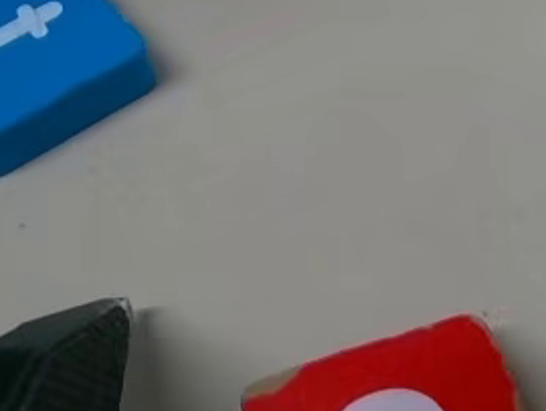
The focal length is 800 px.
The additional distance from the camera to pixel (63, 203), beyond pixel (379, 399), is 0.023 m.
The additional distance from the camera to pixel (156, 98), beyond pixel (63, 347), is 0.041 m.
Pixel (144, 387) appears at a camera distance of 0.100 m.
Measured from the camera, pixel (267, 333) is 0.101 m away.
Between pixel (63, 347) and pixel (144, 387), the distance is 0.022 m.
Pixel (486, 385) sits 0.090 m from the camera.
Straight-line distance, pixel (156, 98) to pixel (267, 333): 0.041 m.
